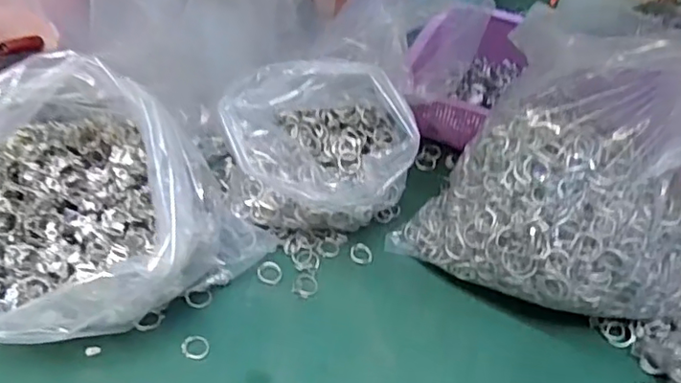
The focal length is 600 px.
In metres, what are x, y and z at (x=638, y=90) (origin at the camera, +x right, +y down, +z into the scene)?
(0.200, -0.068, 0.412)

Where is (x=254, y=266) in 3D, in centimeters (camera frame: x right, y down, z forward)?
(-7.7, 6.7, 52.7)

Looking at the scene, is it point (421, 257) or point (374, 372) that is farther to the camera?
point (421, 257)

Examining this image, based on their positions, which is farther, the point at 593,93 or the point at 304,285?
the point at 304,285

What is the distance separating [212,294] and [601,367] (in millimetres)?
333

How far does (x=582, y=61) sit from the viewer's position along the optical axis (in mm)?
426

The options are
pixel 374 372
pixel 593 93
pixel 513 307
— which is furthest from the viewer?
pixel 513 307

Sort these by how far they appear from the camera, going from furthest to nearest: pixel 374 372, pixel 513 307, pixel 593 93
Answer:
1. pixel 513 307
2. pixel 374 372
3. pixel 593 93

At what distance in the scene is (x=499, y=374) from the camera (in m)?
0.49

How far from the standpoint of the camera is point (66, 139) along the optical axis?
47.2cm

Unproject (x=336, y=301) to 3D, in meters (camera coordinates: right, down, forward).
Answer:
(-0.004, 0.095, 0.517)

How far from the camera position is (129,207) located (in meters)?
0.46

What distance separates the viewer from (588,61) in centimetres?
42.4

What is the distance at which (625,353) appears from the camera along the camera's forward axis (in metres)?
0.52

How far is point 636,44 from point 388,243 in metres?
0.27

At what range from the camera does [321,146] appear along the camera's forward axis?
55.3cm

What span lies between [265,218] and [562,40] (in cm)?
28.5

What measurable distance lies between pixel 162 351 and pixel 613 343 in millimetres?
381

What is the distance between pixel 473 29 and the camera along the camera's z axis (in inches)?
24.04

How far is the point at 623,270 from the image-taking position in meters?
0.45

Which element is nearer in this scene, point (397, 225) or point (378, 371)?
point (378, 371)

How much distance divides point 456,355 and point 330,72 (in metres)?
0.26

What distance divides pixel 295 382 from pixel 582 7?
779 mm
